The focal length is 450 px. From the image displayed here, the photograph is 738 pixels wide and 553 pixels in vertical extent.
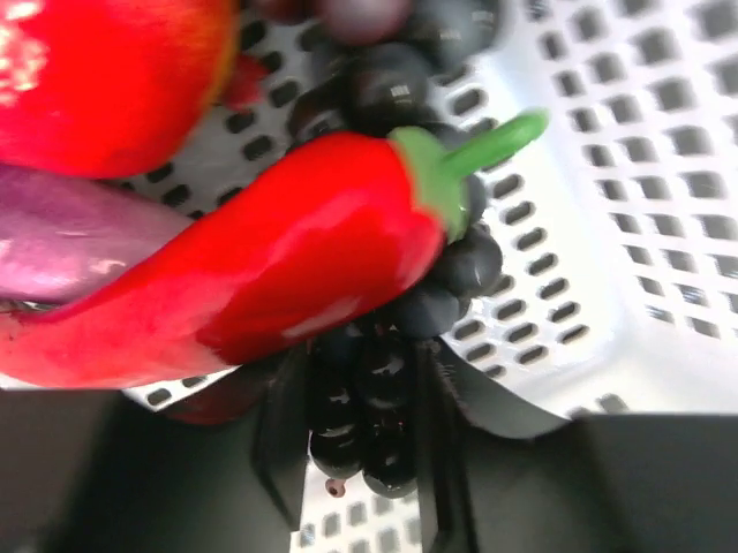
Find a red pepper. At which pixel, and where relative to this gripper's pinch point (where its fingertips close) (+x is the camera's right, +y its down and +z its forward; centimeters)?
(300, 264), offset (-1.0, -2.0, -6.5)

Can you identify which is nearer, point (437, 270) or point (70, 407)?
point (70, 407)

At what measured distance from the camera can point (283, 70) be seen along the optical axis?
13.3 cm

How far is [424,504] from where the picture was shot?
10.7cm

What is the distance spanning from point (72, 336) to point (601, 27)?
0.452 ft

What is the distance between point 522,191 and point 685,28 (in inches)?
2.42

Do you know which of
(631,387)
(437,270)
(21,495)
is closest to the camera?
(21,495)

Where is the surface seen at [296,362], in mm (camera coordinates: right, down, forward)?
(-17, 20, 106)

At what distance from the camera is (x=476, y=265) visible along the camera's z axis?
0.110 m

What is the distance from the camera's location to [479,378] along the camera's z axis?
0.094m

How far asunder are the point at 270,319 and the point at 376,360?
0.118ft

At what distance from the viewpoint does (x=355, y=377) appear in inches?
4.60

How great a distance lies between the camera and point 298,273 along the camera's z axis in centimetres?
8.5

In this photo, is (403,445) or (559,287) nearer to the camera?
(403,445)

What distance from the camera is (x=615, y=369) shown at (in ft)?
0.531

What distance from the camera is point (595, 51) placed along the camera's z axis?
108 millimetres

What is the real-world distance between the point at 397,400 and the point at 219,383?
4.6 centimetres

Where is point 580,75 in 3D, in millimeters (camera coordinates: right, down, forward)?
(55, -52, 117)
